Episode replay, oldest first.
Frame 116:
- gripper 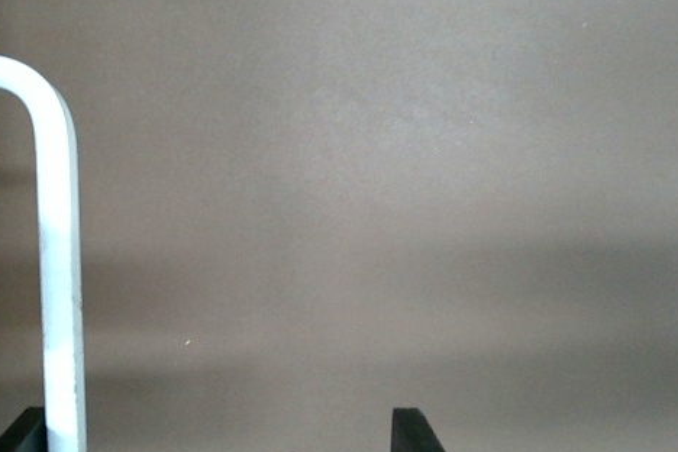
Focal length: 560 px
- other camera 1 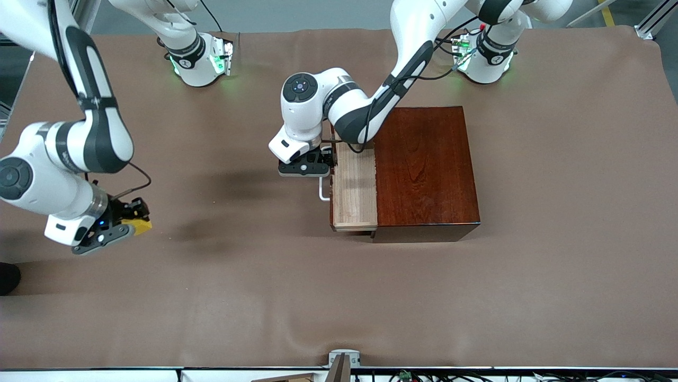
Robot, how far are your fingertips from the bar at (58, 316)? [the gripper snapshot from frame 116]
The bar at (58, 316) is 2.6 in away.
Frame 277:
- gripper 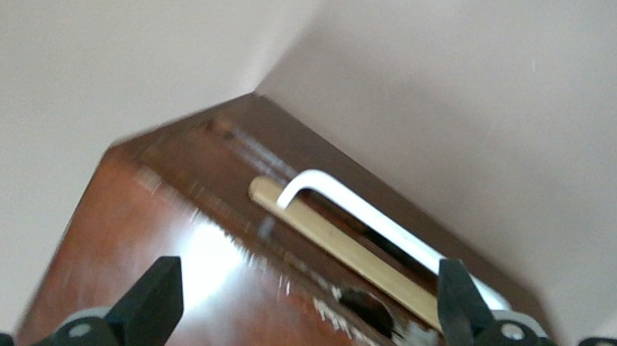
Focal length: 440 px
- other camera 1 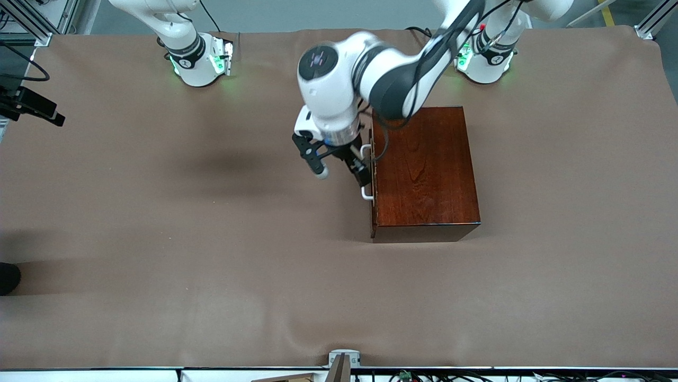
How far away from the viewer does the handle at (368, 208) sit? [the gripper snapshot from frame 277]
Estimated at 10.8 in.
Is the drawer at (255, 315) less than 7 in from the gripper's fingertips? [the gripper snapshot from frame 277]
yes
